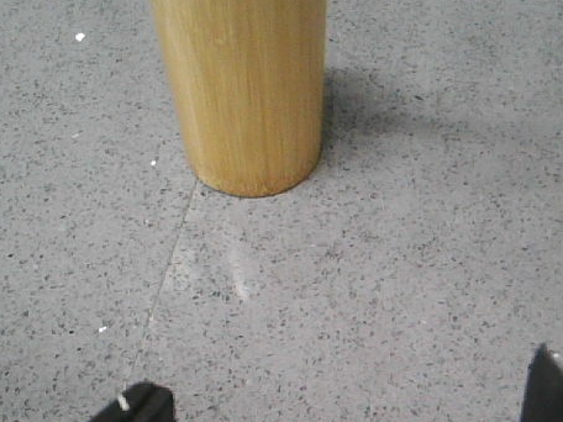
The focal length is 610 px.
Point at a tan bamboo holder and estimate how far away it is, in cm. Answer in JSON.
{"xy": [242, 35], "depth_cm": 25.6}
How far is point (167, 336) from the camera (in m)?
0.296
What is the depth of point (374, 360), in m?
0.291
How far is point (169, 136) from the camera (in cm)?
36.8
